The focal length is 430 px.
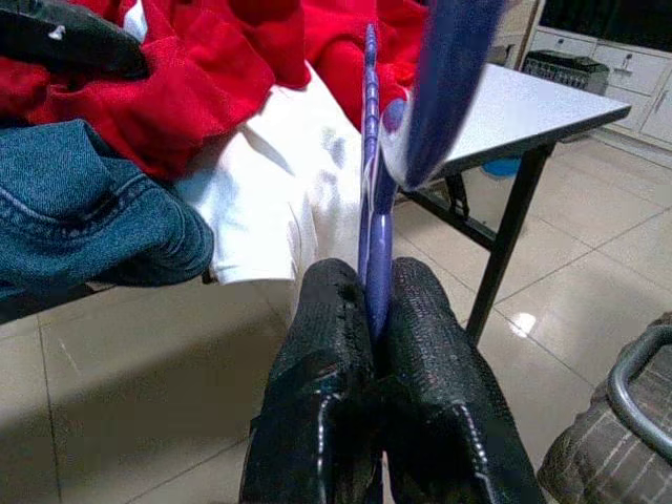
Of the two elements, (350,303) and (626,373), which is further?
(626,373)

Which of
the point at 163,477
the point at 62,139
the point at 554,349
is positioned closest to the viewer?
the point at 62,139

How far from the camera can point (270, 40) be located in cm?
28.5

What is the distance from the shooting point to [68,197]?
18.1cm

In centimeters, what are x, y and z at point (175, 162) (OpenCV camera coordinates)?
(-9.1, -4.9, 24.1)

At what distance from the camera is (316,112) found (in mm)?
310

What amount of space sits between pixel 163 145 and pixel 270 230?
0.239 feet

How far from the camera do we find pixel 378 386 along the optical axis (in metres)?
0.06

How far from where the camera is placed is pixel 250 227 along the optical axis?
0.793 feet

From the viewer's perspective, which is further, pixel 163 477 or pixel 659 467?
pixel 163 477

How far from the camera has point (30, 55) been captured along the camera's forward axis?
7.86 inches

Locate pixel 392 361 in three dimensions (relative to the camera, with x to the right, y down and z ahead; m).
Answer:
(0.009, 0.018, 0.067)

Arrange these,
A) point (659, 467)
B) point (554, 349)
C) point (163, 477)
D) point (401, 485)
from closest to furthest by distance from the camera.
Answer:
point (401, 485) → point (659, 467) → point (163, 477) → point (554, 349)

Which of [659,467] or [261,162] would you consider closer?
[261,162]

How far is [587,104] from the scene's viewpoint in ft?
1.70

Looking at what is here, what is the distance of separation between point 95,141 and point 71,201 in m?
0.04

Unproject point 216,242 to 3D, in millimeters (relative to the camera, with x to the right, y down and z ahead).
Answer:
(-68, -3, 242)

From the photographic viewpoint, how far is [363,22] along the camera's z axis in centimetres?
40.4

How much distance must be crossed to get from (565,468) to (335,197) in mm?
472

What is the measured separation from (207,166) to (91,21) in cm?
8.9

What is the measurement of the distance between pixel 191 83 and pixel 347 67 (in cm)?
17.0

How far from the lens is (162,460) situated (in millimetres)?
858

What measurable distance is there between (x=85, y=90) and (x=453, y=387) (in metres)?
0.23
